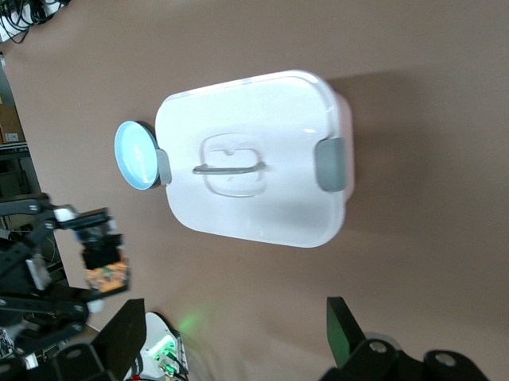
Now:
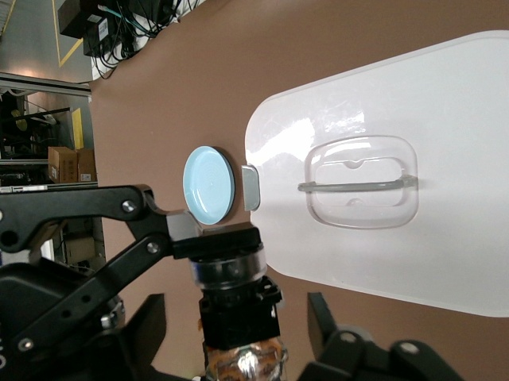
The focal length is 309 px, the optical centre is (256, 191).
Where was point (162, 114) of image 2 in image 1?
[86, 87]
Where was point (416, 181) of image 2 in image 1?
[264, 166]
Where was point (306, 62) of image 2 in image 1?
[207, 52]
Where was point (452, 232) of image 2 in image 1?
[285, 198]
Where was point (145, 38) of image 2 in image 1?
[56, 4]
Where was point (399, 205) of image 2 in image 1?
[258, 181]
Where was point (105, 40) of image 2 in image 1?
[9, 0]
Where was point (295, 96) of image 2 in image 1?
[187, 99]
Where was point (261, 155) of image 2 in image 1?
[169, 142]
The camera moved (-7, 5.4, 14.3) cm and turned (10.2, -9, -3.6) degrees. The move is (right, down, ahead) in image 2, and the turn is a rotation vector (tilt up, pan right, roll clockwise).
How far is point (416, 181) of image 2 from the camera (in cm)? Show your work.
Match in image 1: (264, 166)
Lens distortion: small
With the camera's turn undone = (264, 166) rotated by (-10.2, 9, 3.6) degrees = (313, 223)
Disparity in x = 313 - 416 = -103 px
Pixels from centre = 313 - 256 = 57 px
Depth = (focal length * move right - pixels from centre * move ahead) / disparity = (309 * (-7) - 57 * 14.3) / (-103) = (-2163 - 815.1) / (-103) = -2978.1 / (-103) = 28.9 cm
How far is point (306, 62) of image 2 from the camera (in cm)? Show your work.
Match in image 1: (207, 52)
Lens distortion: small
With the camera's turn undone = (207, 52) rotated by (-10.2, 9, 3.6) degrees = (264, 114)
Disparity in y = 114 - 62 = 52 px
Pixels from centre = 114 - 191 = -77 px
Depth = (focal length * move down - pixels from centre * move ahead) / disparity = (309 * 5.4 - (-77) * 14.3) / 52 = (1668.6 - (-1101.1)) / 52 = 2769.7 / 52 = 53.3 cm
